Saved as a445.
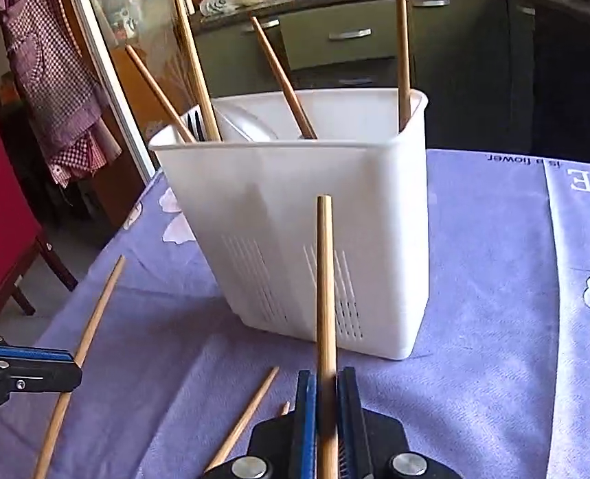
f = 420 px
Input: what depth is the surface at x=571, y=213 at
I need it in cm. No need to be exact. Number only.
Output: 33
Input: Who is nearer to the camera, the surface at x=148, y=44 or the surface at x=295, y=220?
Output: surface at x=295, y=220
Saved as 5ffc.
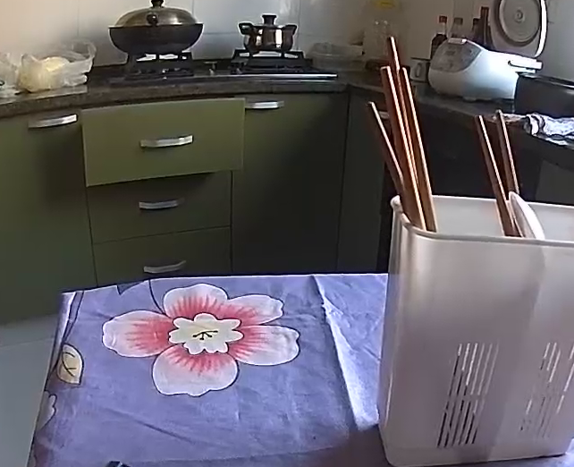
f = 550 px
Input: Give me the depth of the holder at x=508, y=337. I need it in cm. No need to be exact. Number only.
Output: 27
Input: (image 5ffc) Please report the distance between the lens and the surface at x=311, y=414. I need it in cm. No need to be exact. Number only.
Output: 36
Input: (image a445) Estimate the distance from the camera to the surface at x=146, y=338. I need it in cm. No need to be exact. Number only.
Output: 33
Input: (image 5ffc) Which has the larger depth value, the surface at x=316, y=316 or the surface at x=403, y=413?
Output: surface at x=316, y=316
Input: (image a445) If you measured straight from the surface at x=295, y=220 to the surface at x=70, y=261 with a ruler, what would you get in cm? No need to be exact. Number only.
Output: 200
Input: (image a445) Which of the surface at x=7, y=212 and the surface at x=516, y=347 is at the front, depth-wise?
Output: surface at x=516, y=347
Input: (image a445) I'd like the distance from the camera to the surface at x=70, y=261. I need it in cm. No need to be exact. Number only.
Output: 187
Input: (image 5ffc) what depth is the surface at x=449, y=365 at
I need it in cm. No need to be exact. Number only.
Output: 28
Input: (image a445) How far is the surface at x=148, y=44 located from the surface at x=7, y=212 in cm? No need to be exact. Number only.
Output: 74
